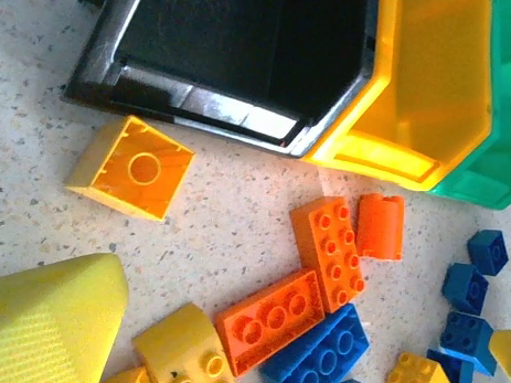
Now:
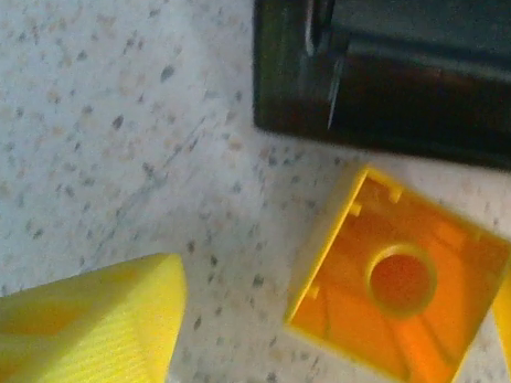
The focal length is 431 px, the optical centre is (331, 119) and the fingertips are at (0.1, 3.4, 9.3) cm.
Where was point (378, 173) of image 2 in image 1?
[137, 120]
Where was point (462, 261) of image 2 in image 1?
[171, 159]
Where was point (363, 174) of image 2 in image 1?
[129, 120]
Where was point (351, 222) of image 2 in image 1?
[122, 141]
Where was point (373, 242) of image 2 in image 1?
[132, 150]
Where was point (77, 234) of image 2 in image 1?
out of view
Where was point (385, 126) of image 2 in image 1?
[136, 102]
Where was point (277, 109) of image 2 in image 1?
[86, 89]
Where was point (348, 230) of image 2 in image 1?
[118, 146]
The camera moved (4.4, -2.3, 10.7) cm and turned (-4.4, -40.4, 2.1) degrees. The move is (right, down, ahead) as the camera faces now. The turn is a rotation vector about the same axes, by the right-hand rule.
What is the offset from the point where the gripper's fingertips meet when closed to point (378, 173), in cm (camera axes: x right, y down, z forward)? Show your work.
Same point in image 1: (137, 120)
Lens distortion: small
With the camera's turn undone = (137, 120) rotated by (4.4, 40.4, -2.1) degrees = (455, 87)
Shift in y = 87 - 173 = -86 px
Pixels from centre = 87 - 119 = -32 px
Depth = (focal length × move down - pixels from centre × move ahead) / shift = (431 × (-2.3) - (-32) × 10.7) / (-86) = (-991.3 - (-342.4)) / (-86) = -648.9 / (-86) = 7.5 cm
Right of the camera = (x - centre x) × depth / focal length = (378 - 331) × 7.5 / 431 = 0.8 cm
Down from the camera = (y - centre y) × depth / focal length = (173 - 119) × 7.5 / 431 = 0.9 cm
From the fingertips = (right, down, depth) - fingertips = (0.8, 0.9, 7.5) - (0.1, 3.4, 9.3) = (0.7, -2.5, -1.8) cm
Would closing now pinch that exact spot? no
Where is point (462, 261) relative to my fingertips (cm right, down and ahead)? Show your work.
Same point in image 1: (171, 159)
Lens distortion: small
With the camera's turn undone = (171, 159) rotated by (4.4, 40.4, -2.1) degrees = (489, 124)
Shift in y = 124 - 261 = -137 px
Pixels from centre = 124 - 119 = 5 px
Depth = (focal length × move down - pixels from centre × move ahead) / shift = (431 × (-2.3) - 5 × 10.7) / (-137) = (-991.3 - 53.5) / (-137) = -1044.8 / (-137) = 7.6 cm
Right of the camera = (x - centre x) × depth / focal length = (462 - 331) × 7.6 / 431 = 2.3 cm
Down from the camera = (y - centre y) × depth / focal length = (261 - 119) × 7.6 / 431 = 2.5 cm
From the fingertips = (right, down, depth) - fingertips = (2.3, 2.5, 7.6) - (0.1, 3.4, 9.3) = (2.2, -0.9, -1.7) cm
Would closing now pinch that exact spot? maybe
